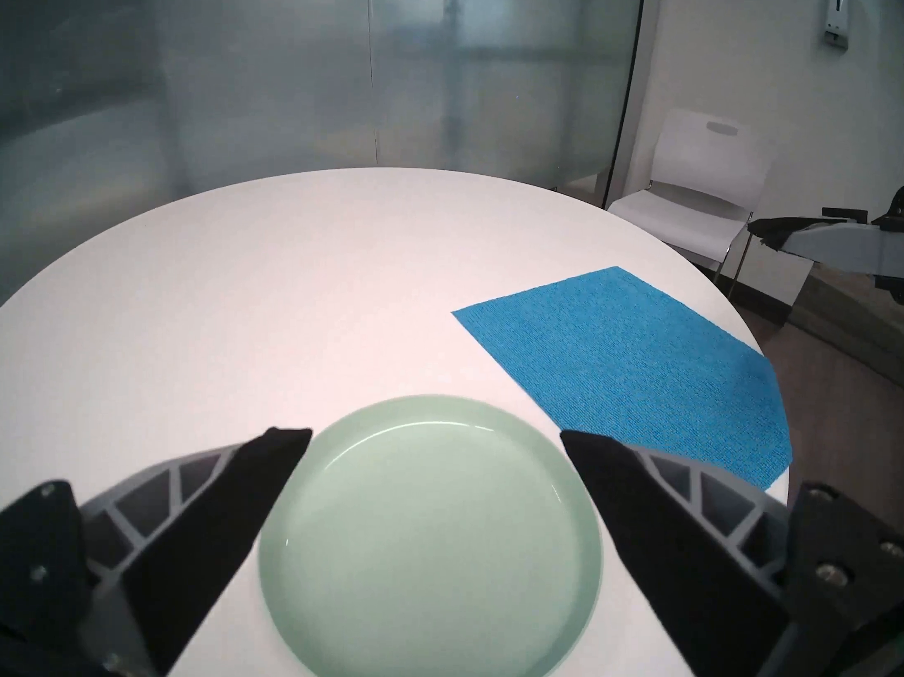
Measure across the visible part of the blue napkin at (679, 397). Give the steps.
True size ~ 28.5 cm
Endpoints: (500, 297), (790, 460)
Size in the image = sqrt((790 - 500)**2 + (460 - 297)**2) = 333 px
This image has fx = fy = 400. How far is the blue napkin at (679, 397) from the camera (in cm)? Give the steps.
Distance = focal length * true size / size in the image = 400 * 28.5 / 333 = 34.2 cm
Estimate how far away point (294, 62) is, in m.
0.762
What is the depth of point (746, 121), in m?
1.377
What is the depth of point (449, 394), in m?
0.314
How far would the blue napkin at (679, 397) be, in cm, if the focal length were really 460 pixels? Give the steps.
Distance = focal length * true size / size in the image = 460 * 28.5 / 333 = 39.4 cm
